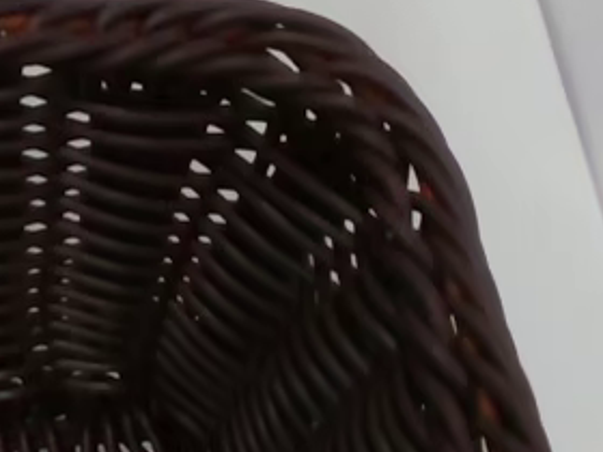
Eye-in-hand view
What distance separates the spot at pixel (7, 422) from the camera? 0.304 m.
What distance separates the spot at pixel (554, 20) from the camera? 0.432 m.
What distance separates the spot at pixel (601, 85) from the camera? 0.406 m.
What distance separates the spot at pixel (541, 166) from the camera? 0.404 m.
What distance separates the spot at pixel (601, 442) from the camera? 0.357 m.
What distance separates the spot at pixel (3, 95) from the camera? 0.228 m.
